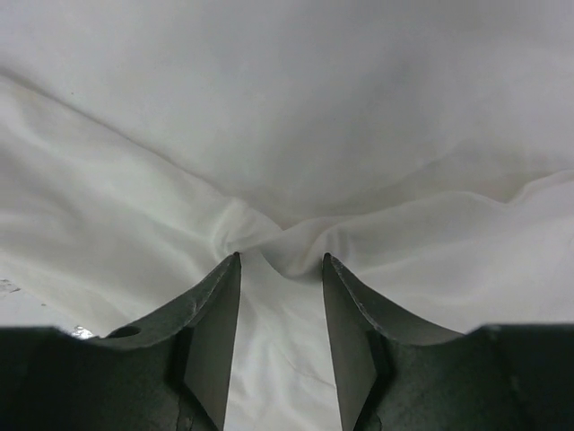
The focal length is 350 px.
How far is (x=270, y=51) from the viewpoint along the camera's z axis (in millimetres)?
119

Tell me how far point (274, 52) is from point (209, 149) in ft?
0.14

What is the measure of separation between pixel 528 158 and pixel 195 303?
160 mm

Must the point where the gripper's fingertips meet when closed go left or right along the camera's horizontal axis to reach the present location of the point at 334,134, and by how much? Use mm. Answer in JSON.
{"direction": "right", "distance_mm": 21}

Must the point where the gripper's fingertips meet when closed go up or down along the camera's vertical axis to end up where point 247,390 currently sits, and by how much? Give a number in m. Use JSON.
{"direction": "down", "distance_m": 0.087}

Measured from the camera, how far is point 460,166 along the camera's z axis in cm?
15.6

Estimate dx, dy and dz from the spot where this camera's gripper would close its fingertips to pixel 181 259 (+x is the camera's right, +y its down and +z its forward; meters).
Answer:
(-0.045, -0.001, 0.009)

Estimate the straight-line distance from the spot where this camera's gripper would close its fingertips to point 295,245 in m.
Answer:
0.01

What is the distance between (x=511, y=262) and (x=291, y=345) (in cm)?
13.0

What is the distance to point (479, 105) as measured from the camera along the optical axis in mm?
142

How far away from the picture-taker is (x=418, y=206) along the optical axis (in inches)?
6.40

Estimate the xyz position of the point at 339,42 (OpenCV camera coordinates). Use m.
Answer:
(0.019, -0.060, 0.121)

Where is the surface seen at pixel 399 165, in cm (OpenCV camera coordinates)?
(4.9, -2.2, 15.1)

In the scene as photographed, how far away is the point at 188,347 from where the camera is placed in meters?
0.07

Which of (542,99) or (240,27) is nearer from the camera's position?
(240,27)

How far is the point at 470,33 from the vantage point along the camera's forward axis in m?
0.13

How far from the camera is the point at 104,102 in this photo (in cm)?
11.8

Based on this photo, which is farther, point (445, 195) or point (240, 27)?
point (445, 195)

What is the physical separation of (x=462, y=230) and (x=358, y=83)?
94 millimetres

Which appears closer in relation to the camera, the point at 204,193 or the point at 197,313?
the point at 197,313

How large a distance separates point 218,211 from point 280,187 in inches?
1.09

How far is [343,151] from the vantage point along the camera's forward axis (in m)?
0.14

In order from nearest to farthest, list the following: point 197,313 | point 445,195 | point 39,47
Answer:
point 197,313 < point 39,47 < point 445,195

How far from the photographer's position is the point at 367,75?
0.420 feet

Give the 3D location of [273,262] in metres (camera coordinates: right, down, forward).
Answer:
(-0.005, 0.021, 0.161)

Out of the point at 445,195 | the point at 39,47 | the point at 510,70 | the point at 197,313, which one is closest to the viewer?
the point at 197,313

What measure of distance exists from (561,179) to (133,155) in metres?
0.19
